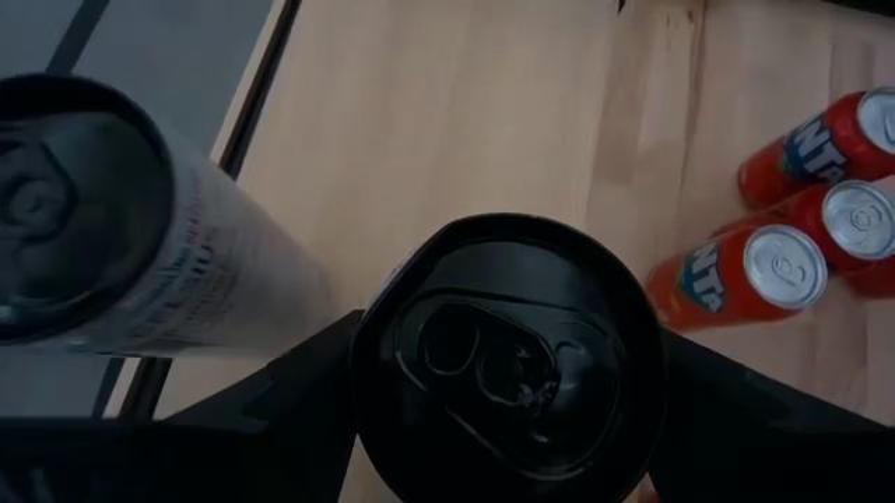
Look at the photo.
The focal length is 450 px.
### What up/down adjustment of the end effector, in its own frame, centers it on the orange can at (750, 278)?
down: 54 millimeters

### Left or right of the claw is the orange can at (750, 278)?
right

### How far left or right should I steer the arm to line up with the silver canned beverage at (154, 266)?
left: 67 millimeters

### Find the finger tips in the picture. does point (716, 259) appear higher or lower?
higher

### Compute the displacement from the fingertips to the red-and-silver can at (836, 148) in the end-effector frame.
right: 269 millimeters / up: 18 millimeters / forward: 236 millimeters

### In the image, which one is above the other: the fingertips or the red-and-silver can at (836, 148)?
the red-and-silver can at (836, 148)

